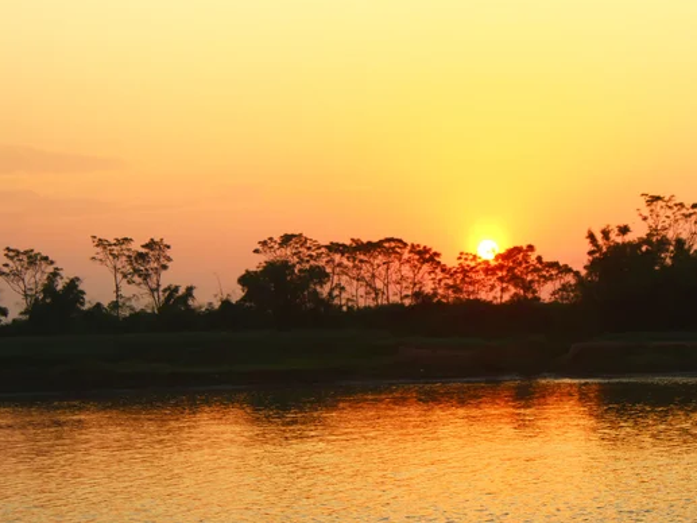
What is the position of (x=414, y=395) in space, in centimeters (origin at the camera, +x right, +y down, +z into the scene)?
(555, 1128, 7874)

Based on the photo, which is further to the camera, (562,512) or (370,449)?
(370,449)

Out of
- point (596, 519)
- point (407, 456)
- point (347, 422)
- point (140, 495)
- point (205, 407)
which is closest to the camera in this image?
point (596, 519)

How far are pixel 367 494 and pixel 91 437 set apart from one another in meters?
26.3

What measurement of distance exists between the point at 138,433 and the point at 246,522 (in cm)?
2727

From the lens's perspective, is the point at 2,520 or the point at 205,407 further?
the point at 205,407

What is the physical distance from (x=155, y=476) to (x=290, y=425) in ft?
59.3

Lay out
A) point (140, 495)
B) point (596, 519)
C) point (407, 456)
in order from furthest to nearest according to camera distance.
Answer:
1. point (407, 456)
2. point (140, 495)
3. point (596, 519)

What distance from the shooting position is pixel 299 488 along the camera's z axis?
3854cm

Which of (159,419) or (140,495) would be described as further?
(159,419)

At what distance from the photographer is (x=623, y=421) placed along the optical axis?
5607 cm

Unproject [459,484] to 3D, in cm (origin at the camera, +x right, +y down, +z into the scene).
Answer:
(447, 902, 3786)

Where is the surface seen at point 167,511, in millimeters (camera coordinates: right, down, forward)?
(-6743, 9341, 35104)

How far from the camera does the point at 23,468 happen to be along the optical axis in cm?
4613

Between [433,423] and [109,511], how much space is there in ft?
87.6

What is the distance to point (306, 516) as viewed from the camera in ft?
109

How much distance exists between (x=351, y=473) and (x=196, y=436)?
17768 millimetres

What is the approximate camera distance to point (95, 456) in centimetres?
4944

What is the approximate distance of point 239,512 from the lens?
34598mm

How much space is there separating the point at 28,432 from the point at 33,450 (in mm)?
9939

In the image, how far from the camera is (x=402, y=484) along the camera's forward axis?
127ft

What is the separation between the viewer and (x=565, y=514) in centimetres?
3188

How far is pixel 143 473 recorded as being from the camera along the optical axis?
4351 cm
